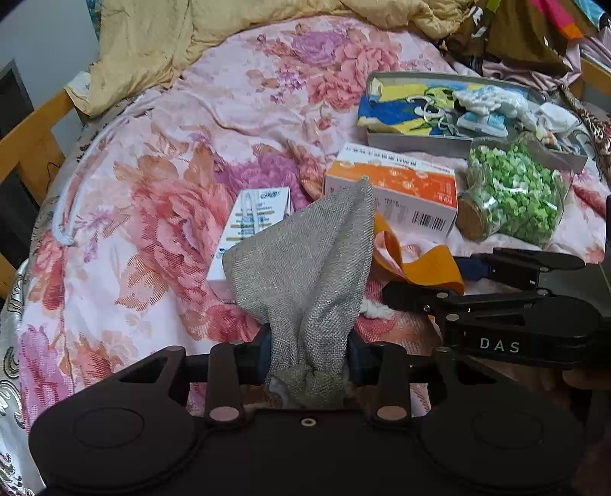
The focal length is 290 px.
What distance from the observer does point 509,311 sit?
11.3cm

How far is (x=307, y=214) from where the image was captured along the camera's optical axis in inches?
6.35

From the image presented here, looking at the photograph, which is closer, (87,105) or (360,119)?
(360,119)

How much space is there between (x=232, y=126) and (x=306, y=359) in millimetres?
410

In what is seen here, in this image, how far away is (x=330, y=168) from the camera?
10.19 inches

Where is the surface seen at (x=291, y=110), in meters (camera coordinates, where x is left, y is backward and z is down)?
(0.031, -0.451, -0.268)

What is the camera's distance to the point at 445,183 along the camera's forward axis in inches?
9.88

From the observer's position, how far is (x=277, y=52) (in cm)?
48.6

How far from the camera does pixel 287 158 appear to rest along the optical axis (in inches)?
12.78

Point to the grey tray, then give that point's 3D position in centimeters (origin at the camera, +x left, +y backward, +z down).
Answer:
(416, 143), at (-13.8, -32.6, -15.3)

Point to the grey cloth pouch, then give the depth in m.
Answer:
(306, 275), 0.146 m

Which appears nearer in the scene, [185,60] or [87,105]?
[87,105]

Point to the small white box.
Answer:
[252, 225]

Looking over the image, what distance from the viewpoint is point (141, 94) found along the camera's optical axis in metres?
0.43

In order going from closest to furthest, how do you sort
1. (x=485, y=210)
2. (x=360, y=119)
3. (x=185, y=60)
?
(x=485, y=210), (x=360, y=119), (x=185, y=60)

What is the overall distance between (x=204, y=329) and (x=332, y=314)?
112mm

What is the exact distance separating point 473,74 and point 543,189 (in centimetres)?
42.5

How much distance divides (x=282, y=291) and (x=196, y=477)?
11.0 centimetres

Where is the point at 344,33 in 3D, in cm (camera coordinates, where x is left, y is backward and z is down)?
(-8.1, -49.8, -53.1)

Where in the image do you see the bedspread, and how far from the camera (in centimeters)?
(153, 160), 27.7 centimeters

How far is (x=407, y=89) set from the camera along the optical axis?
0.45m
